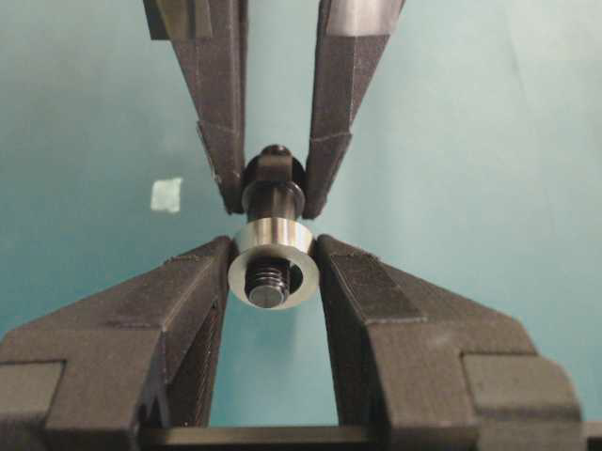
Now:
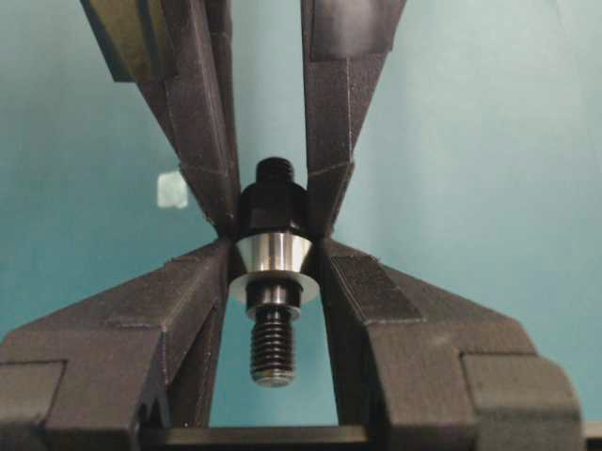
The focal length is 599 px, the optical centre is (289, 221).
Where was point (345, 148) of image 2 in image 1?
[346, 119]
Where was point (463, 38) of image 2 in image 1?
[436, 92]
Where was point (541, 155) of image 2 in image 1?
[501, 200]
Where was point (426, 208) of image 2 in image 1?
[396, 236]
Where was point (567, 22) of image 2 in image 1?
[528, 89]
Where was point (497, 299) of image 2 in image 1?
hidden
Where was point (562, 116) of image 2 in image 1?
[521, 168]
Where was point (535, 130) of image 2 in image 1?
[497, 178]
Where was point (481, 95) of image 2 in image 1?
[450, 143]
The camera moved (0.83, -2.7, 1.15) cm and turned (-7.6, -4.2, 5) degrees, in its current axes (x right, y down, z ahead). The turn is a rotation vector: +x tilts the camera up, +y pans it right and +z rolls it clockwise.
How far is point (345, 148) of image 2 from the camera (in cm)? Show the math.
Same point in image 1: (346, 119)
Lens distortion: small
With the camera's turn undone = (346, 119) rotated by (7.6, 4.2, -5) degrees = (380, 27)
Shift in y = 27 - 148 = -121 px
Pixels from centre = 27 - 221 = -194 px
Depth = (focal length * move down - pixels from centre * move ahead) / shift = (599 * (-2.7) - (-194) * 1.15) / (-121) = (-1617.3 - (-223.1)) / (-121) = -1394.2 / (-121) = 11.5 cm
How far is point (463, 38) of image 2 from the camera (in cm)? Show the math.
Same point in image 1: (436, 92)
Lens distortion: small
With the camera's turn undone = (436, 92) rotated by (7.6, 4.2, -5) degrees = (474, -13)
Shift in y = -13 - 38 = -51 px
Pixels from centre = -13 - 221 = -234 px
Depth = (focal length * move down - pixels from centre * move ahead) / shift = (599 * (-2.7) - (-234) * 1.15) / (-51) = (-1617.3 - (-269.1)) / (-51) = -1348.2 / (-51) = 26.4 cm
